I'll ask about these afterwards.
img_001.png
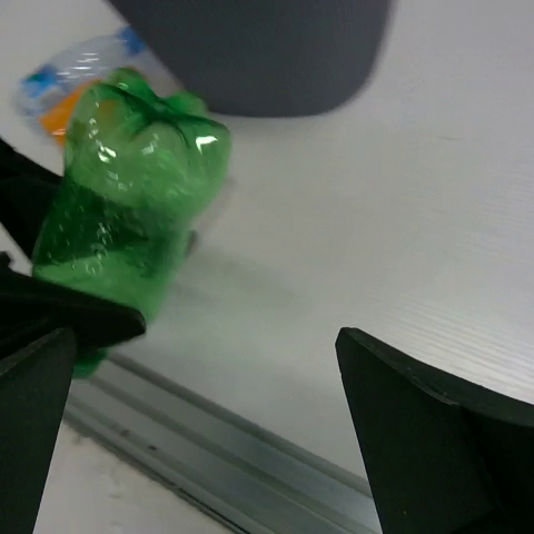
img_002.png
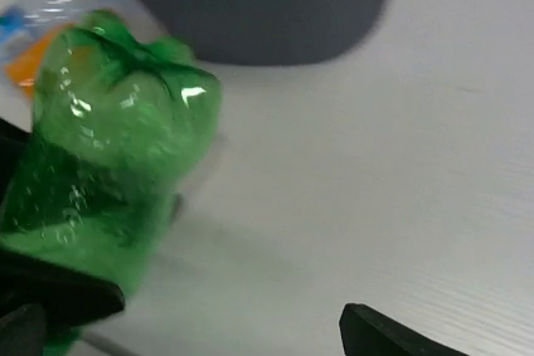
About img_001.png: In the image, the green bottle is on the left.
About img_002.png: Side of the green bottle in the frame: left.
